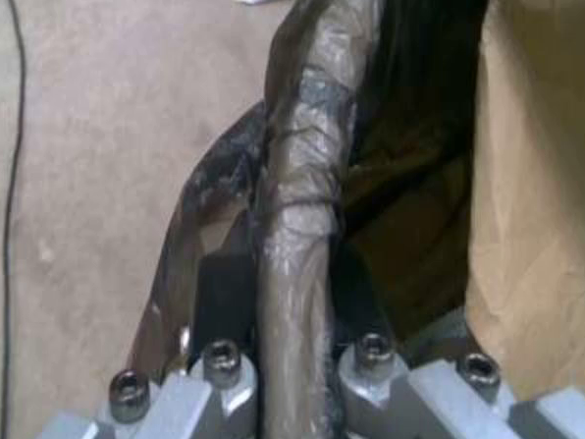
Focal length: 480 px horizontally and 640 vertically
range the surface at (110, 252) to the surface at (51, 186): 0.123 meters
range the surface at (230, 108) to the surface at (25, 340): 0.361 meters
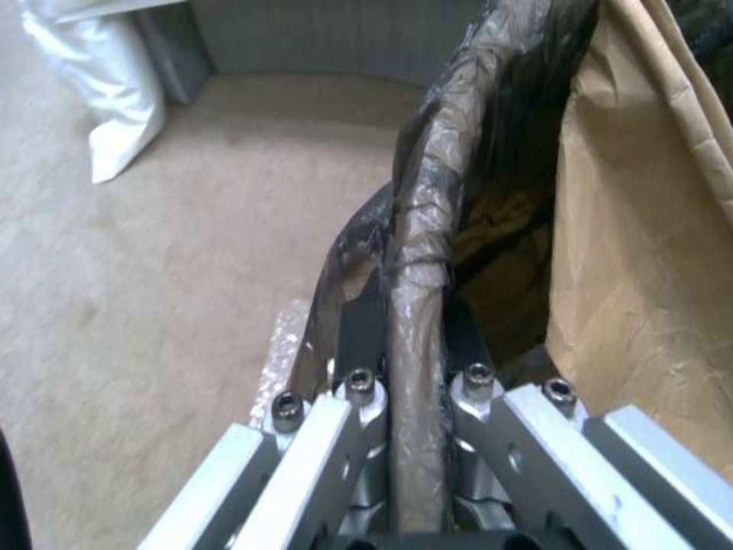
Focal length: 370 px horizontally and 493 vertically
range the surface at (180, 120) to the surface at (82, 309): 0.347 meters
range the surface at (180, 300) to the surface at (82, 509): 0.240 meters
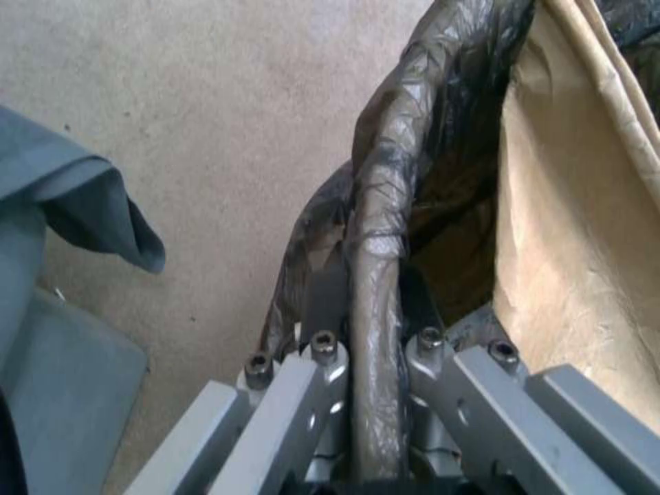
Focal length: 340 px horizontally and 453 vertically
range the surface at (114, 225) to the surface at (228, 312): 0.182 meters
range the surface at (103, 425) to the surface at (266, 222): 0.230 meters
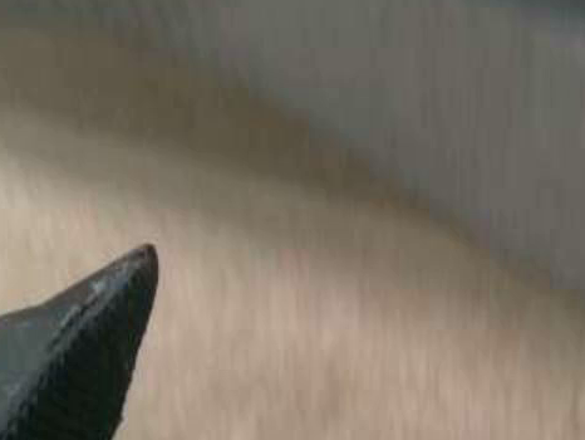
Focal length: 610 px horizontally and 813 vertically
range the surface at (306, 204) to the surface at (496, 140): 0.185 meters
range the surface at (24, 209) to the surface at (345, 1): 0.363 meters
